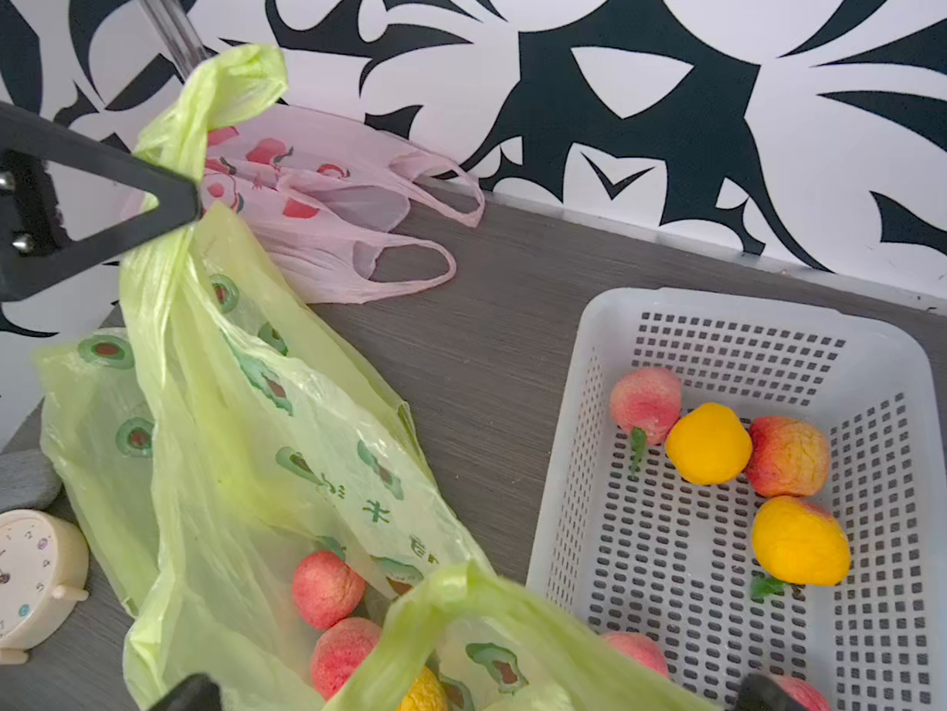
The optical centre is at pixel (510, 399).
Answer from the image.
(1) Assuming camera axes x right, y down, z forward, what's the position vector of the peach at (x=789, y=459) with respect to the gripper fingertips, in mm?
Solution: (235, -10, 315)
